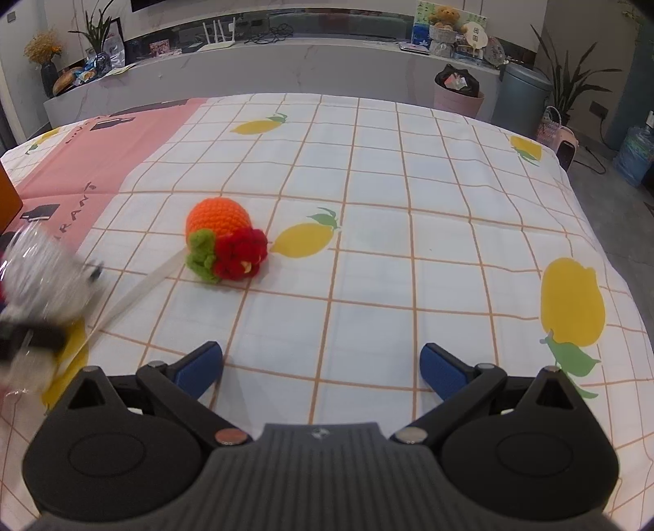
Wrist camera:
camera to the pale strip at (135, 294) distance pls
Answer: Roughly 16.8 cm from the viewpoint.
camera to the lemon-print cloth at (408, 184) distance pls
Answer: Roughly 23.4 cm from the viewpoint.
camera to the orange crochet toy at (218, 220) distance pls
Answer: Roughly 15.9 cm from the viewpoint.
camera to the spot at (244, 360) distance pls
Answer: Roughly 14.6 cm from the viewpoint.
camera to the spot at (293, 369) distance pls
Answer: Roughly 14.3 cm from the viewpoint.
